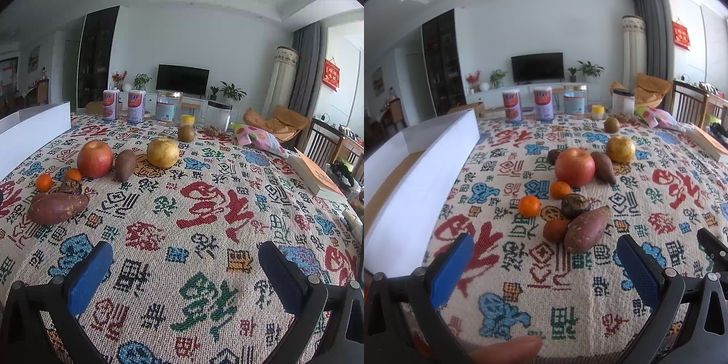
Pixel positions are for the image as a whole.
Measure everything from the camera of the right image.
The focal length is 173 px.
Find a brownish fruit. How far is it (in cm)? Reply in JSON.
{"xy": [555, 230], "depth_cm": 19.9}
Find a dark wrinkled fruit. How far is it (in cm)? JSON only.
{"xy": [575, 206], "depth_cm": 22.7}
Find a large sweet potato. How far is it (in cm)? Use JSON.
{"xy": [587, 229], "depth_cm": 17.9}
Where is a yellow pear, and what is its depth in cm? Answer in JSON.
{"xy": [621, 149], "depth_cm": 30.9}
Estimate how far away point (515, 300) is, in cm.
15.4
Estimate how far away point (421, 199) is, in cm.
21.0
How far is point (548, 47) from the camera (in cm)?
217.6
